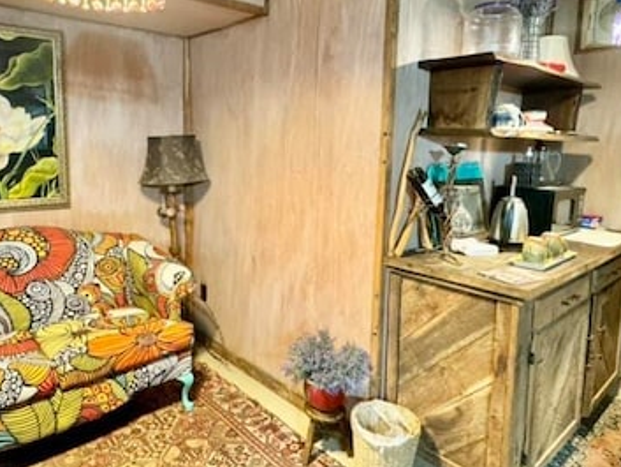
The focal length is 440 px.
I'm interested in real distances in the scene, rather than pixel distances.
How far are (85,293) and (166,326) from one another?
0.56 m

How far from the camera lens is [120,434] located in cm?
219

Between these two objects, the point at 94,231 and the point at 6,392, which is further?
the point at 94,231

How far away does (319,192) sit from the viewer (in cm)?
223

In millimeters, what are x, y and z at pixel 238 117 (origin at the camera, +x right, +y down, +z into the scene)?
(-457, -729, 2630)

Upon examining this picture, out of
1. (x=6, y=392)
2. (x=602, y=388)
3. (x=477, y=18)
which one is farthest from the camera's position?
(x=602, y=388)

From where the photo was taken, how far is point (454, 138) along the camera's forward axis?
2.26 m

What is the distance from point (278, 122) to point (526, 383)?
1650mm

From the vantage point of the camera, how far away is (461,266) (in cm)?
197

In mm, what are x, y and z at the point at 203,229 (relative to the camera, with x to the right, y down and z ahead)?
(-778, -37, 3073)

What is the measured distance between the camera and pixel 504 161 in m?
2.68

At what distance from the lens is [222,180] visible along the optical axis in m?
2.83

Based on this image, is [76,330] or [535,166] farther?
[535,166]

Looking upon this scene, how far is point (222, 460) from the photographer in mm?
2077

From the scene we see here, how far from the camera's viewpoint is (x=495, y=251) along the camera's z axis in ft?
7.15

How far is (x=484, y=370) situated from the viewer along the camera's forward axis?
71.3 inches

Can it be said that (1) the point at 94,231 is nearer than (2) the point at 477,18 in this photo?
No

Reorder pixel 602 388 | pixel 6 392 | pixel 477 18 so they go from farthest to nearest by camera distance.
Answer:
1. pixel 602 388
2. pixel 477 18
3. pixel 6 392

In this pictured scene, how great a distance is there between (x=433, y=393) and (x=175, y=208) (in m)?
2.00

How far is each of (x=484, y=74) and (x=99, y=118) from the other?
2.25 meters

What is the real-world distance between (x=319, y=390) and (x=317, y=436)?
0.28 m

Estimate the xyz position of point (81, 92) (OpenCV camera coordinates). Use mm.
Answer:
(-1438, -886, 2561)

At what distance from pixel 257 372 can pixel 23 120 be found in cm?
203
